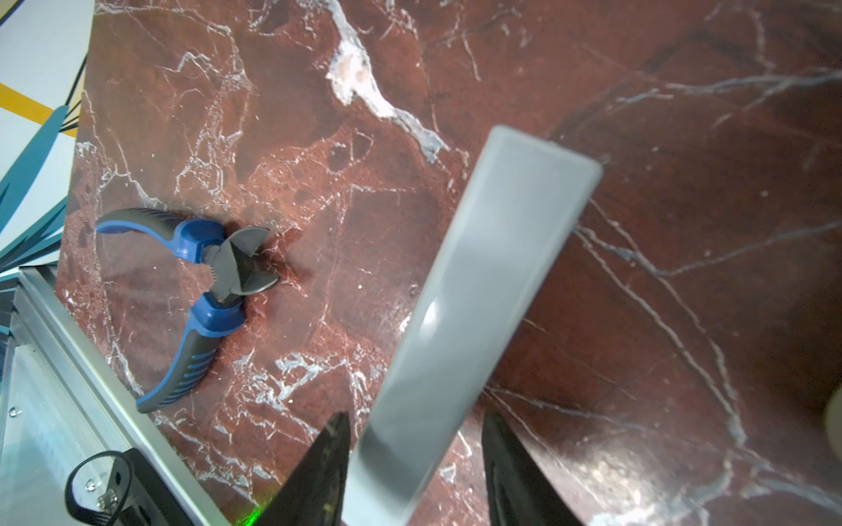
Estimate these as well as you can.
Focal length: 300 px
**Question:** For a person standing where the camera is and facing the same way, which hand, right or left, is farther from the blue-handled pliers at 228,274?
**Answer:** right

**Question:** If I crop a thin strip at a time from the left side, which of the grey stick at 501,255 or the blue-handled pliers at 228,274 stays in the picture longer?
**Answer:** the grey stick

